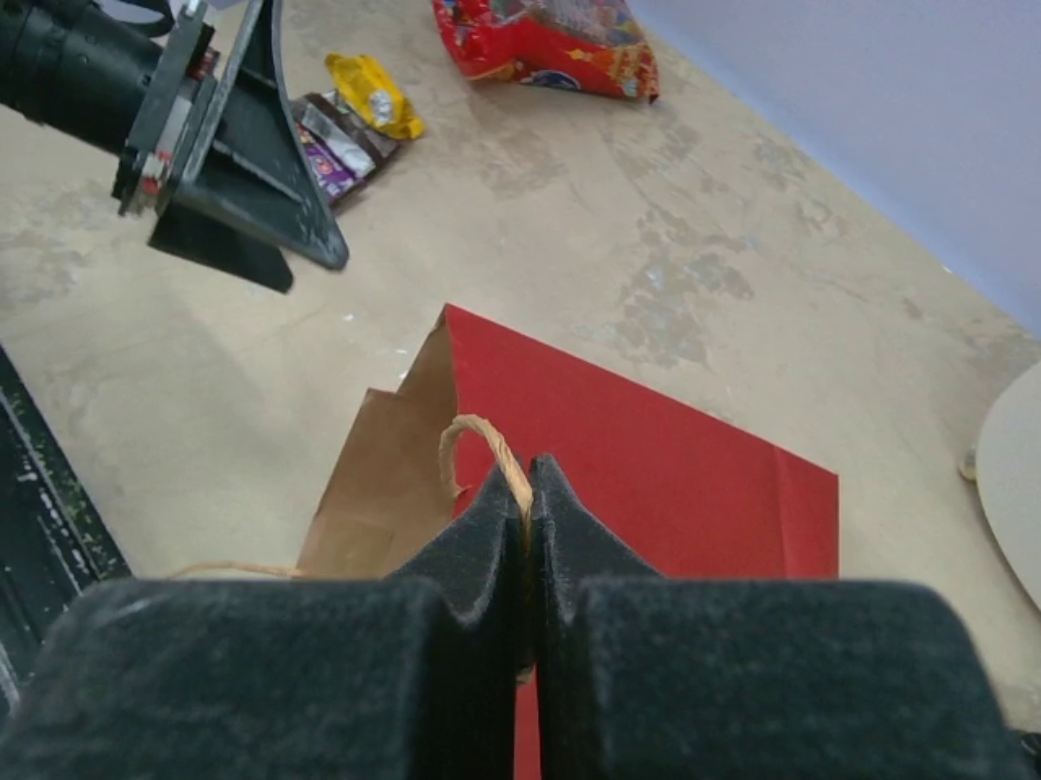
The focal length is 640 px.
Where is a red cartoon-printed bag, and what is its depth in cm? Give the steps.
Pixel: (565, 44)
Endpoints: (449, 51), (651, 51)
Size in pixels = 651 - 449 = 202 px
True size ≈ 19.5 cm
Distance from the camera = focal length * true size / size in pixels = 640 * 19.5 / 202 = 61.8 cm
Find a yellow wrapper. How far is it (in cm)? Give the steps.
Pixel: (363, 82)
Endpoints: (354, 110), (391, 81)
Size in pixels = sqrt((391 - 354)^2 + (110 - 81)^2) = 47 px
True size ≈ 4.4 cm
Distance from the camera = focal length * true size / size in pixels = 640 * 4.4 / 47 = 59.9 cm
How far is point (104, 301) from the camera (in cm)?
51.0
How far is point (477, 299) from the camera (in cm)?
53.9
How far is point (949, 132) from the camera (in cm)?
55.0
